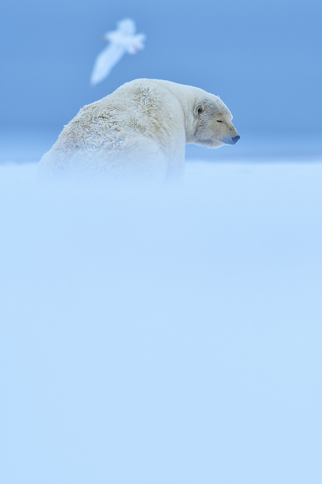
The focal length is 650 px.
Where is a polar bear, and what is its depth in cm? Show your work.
Position in the image: (140, 132)
Edge pixels: (40, 160), (228, 110)
Size in the image = sqrt((228 - 40)**2 + (160 - 110)**2) = 195 px
Physical size ~ 150.0 cm
Depth = focal length * physical size / size in the image = 650 * 150.0 / 195 = 500.0 cm
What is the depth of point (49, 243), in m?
3.376
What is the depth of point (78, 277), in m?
3.299
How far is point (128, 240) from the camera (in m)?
3.394
